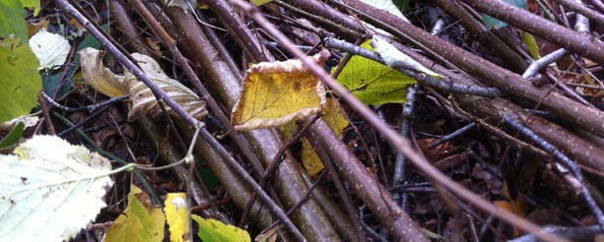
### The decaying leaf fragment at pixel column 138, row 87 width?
Somewhere near 5.1 centimetres.

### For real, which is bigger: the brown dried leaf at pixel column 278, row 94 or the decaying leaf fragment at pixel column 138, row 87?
That would be the decaying leaf fragment.

